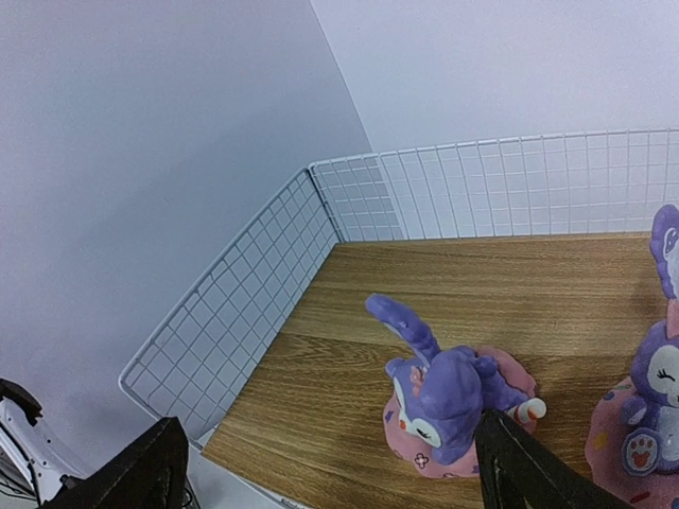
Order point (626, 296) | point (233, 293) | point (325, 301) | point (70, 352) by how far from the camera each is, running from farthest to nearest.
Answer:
point (70, 352)
point (325, 301)
point (233, 293)
point (626, 296)

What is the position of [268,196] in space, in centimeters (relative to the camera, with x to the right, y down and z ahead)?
(-11.7, -10.8, 66.4)

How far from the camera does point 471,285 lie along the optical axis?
0.671 feet

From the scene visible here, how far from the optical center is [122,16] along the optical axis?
0.42 meters

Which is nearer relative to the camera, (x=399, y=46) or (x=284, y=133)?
(x=399, y=46)

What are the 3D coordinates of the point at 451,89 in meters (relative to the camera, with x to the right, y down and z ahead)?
(0.200, -0.278, 0.549)

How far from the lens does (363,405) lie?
16.9 cm

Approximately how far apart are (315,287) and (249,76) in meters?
0.48

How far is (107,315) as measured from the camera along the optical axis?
0.54 m

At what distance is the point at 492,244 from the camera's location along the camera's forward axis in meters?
0.23

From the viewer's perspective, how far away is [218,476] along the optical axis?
60.0 cm

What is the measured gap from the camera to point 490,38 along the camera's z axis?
442mm

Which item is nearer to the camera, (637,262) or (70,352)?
(637,262)

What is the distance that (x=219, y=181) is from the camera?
0.60m

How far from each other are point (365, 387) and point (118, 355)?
1.896ft

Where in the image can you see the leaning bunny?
[450, 395]

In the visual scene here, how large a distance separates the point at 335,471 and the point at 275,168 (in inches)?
22.87

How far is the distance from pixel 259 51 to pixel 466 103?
1.210 ft
